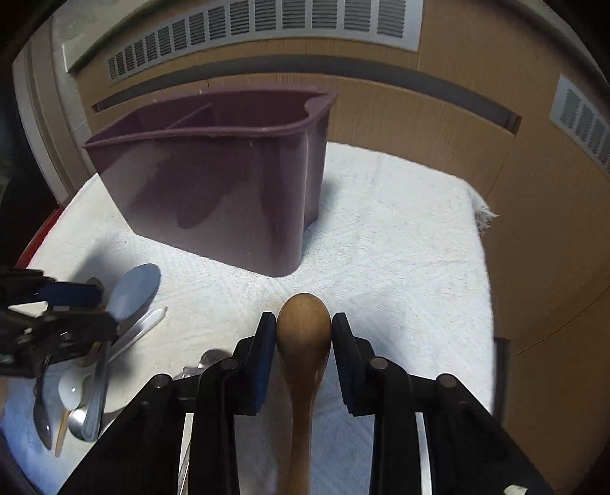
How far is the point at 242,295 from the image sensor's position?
15.3cm

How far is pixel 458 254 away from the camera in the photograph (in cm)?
17.5

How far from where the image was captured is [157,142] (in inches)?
3.52

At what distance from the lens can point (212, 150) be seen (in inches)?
3.45

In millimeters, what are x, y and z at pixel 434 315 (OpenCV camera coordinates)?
(91, 39, 142)

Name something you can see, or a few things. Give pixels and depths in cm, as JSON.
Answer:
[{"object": "purple caddy", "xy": [229, 183], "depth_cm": 10.1}, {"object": "wooden spoon", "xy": [304, 343], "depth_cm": 9.9}, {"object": "white towel", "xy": [400, 236], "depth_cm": 18.5}]

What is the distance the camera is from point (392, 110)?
0.762ft

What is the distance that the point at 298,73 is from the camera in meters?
0.232

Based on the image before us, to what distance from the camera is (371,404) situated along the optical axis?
65mm

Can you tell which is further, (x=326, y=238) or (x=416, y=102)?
(x=416, y=102)

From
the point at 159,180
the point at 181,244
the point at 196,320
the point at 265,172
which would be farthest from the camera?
the point at 181,244

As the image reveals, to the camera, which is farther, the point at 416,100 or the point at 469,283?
the point at 416,100

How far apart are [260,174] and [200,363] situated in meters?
0.113

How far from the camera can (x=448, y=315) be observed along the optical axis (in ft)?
0.463

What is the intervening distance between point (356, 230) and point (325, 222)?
0.087 feet

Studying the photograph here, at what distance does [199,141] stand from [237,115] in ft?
0.259

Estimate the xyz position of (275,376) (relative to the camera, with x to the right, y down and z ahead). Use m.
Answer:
(-0.016, 0.067, 0.121)

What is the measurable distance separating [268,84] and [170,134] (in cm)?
24.5
